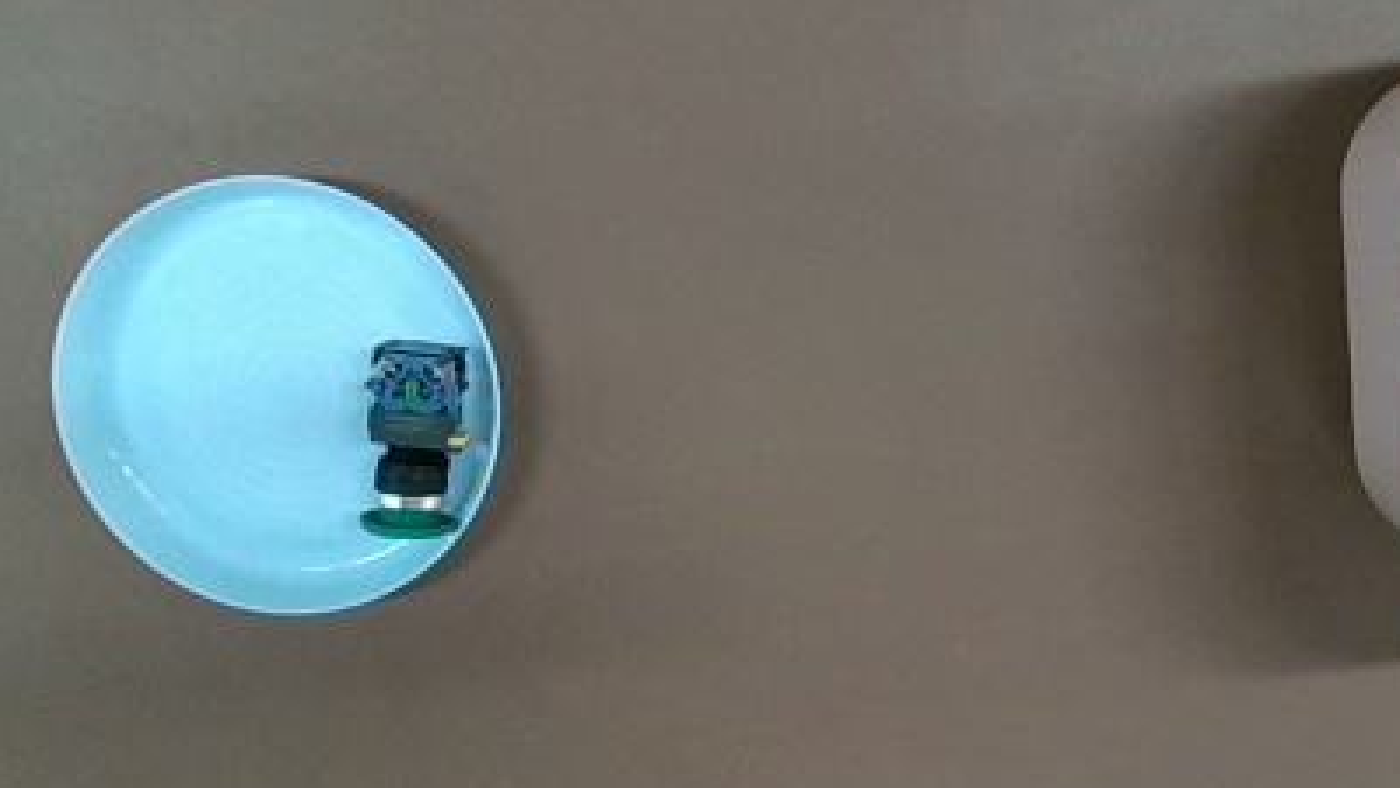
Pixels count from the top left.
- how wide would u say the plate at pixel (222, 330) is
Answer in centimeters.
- 18.4 centimetres
